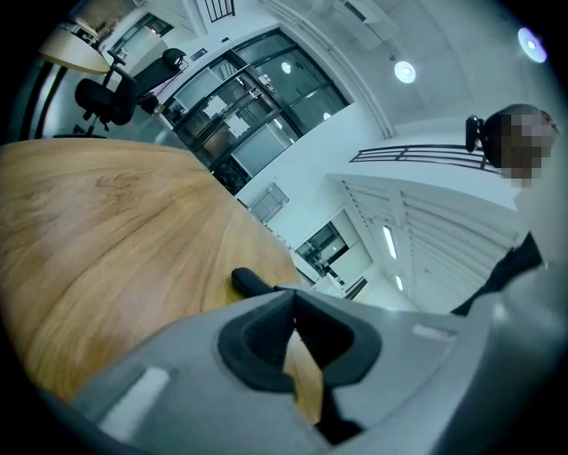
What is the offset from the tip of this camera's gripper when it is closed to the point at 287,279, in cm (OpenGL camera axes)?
(-1.9, -19.9, -49.1)

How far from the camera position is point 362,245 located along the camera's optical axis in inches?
177.48

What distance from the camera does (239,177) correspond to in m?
2.902

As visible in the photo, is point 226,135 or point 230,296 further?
point 226,135

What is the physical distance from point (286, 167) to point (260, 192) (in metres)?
0.836

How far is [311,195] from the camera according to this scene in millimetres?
3298

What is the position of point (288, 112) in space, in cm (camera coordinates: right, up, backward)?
(-3.6, 277.7, -271.3)

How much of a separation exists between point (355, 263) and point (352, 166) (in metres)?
3.596

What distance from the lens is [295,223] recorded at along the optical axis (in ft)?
11.434

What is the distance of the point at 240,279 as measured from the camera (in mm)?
276

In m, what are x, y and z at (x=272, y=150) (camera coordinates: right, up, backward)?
(-0.432, 1.860, -3.057)

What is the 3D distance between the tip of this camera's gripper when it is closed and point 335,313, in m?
0.045

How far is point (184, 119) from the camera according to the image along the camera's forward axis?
2209mm

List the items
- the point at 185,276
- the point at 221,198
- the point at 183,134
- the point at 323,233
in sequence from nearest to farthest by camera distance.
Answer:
the point at 185,276, the point at 221,198, the point at 183,134, the point at 323,233

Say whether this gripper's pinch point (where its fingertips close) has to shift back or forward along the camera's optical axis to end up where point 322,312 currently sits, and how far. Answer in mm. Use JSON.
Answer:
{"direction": "back", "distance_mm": 36}

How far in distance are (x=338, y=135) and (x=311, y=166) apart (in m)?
1.072

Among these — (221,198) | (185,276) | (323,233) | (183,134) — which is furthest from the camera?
(323,233)

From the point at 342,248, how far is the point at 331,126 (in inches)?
148.34

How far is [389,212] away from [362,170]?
1.050 m

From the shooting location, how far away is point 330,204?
348.7 cm

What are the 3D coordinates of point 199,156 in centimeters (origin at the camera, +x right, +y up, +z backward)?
(-223.2, 168.7, -270.5)

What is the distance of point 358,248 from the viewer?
4.519m

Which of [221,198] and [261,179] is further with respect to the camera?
[261,179]

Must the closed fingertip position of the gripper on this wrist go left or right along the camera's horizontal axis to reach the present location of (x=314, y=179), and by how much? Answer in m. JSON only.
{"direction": "right", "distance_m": 0.590}

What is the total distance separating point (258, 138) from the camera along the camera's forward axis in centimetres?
289.0

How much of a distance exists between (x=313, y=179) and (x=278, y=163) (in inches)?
37.23

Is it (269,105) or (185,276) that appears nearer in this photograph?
(185,276)
